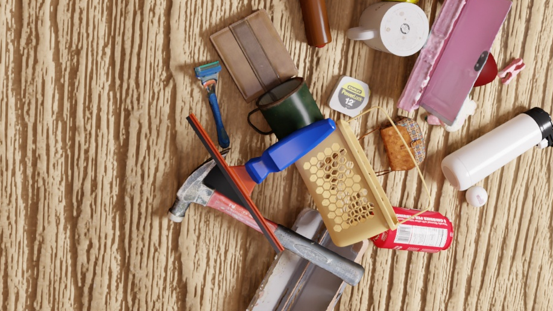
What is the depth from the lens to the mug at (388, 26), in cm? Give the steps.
Edges: (348, 29), (429, 29)
Physical size parallel to the image plane ≈ 13.2 cm
Apparent size = 429 - 348 = 81 px
Focal length ≈ 550 px
Depth = focal length · physical size / apparent size = 550 · 13.2 / 81 = 89.6 cm
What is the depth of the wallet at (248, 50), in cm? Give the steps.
Edges: (235, 21), (271, 88)
Physical size parallel to the image plane ≈ 11.8 cm
Apparent size = √((271 - 235)² + (88 - 21)²) = 76 px
Depth = focal length · physical size / apparent size = 550 · 11.8 / 76 = 85.4 cm
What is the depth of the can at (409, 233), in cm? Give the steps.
Edges: (369, 238), (448, 247)
Physical size parallel to the image plane ≈ 14.3 cm
Apparent size = √((448 - 369)² + (247 - 238)²) = 80 px
Depth = focal length · physical size / apparent size = 550 · 14.3 / 80 = 98.3 cm
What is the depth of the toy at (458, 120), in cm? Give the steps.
Edges: (429, 124), (475, 102)
Physical size parallel to the image plane ≈ 9.2 cm
Apparent size = √((475 - 429)² + (124 - 102)²) = 51 px
Depth = focal length · physical size / apparent size = 550 · 9.2 / 51 = 99.2 cm
